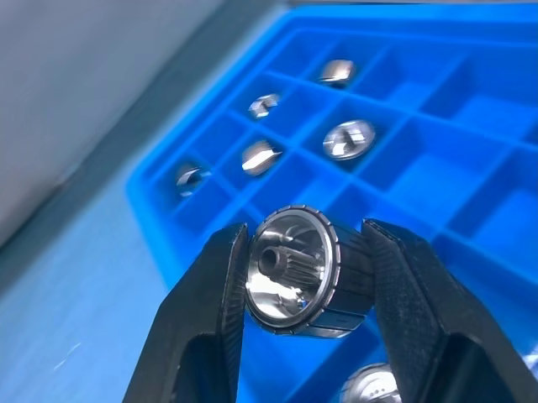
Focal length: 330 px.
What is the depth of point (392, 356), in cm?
8.0
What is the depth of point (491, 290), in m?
0.137
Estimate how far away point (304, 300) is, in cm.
9.0
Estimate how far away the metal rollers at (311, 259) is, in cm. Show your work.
Real size ≈ 3.4 cm
Endpoints: (305, 335), (316, 210)
Apparent size = √((316 − 305)² + (335 − 210)²) = 125 px
Depth = focal length × real size / apparent size = 330 × 3.4 / 125 = 9.0 cm
